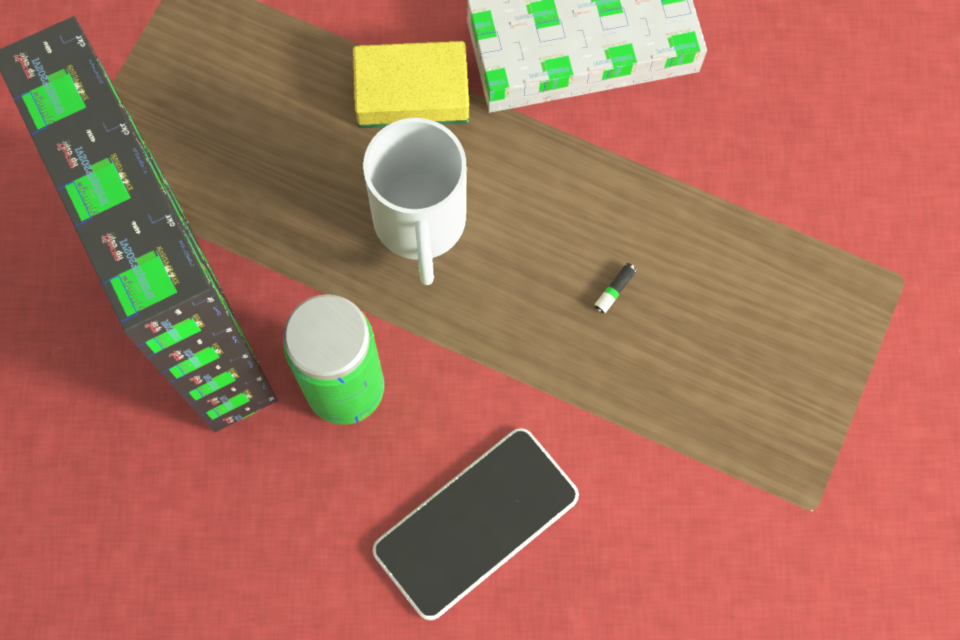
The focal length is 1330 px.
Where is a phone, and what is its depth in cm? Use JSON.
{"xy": [475, 523], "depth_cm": 98.4}
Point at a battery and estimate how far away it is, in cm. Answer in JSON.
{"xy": [615, 288], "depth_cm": 103.4}
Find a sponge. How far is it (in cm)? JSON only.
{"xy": [410, 83], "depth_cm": 105.6}
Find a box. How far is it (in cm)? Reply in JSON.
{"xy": [132, 225], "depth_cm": 75.2}
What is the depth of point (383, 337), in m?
1.031
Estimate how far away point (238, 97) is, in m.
1.086
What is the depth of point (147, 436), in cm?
100.7
